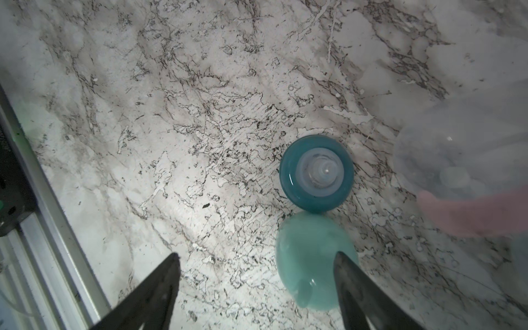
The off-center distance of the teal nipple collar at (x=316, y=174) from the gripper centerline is 1.9 in right.
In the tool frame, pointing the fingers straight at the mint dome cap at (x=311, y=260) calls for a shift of 1.5 in right and 1.2 in down.
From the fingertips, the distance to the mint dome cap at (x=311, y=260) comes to 2.2 in.
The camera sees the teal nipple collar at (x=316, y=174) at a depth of 6.1 in.
